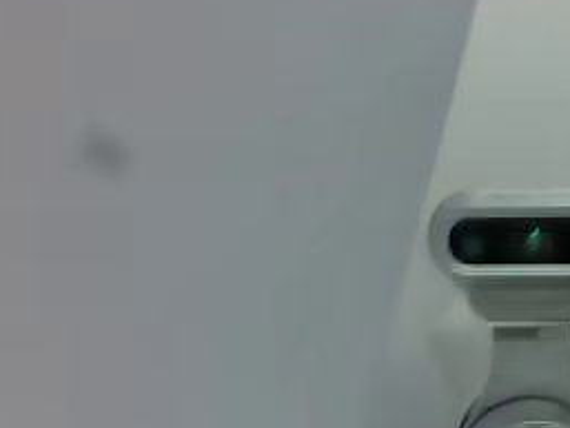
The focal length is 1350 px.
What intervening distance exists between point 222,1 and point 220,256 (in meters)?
0.16

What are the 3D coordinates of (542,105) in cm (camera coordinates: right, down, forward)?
(43.6, -18.6, 227.9)

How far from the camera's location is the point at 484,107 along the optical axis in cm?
228.9

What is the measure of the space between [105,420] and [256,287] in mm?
131

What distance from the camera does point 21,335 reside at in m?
0.89

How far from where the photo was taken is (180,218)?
2.896ft

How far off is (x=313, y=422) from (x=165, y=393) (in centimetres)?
9.8

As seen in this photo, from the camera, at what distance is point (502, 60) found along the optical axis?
228.5 centimetres

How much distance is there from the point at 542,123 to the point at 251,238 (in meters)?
1.49

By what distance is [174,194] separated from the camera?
88.3cm

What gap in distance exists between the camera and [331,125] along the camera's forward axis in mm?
875

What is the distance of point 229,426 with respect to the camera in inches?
34.74

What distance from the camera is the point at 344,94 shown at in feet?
2.87

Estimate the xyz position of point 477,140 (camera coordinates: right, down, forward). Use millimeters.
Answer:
(328, -126, 2294)

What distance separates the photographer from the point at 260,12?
877mm

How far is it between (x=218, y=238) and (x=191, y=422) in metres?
0.12

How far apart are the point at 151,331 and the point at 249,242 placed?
0.282 ft

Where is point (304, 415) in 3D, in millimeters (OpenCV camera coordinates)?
(13, 132, 879)
